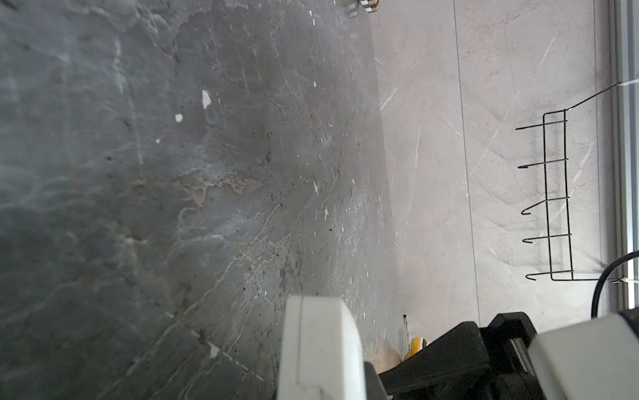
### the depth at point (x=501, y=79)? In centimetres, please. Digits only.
66.6

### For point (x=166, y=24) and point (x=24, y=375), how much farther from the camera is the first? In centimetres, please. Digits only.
4.1

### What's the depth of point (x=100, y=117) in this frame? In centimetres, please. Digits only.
7.3

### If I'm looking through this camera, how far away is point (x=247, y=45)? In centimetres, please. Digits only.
14.2

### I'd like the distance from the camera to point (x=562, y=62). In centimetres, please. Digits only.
62.9

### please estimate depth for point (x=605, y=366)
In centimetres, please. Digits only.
7.1

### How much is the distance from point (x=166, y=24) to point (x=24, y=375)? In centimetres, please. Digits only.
8.8

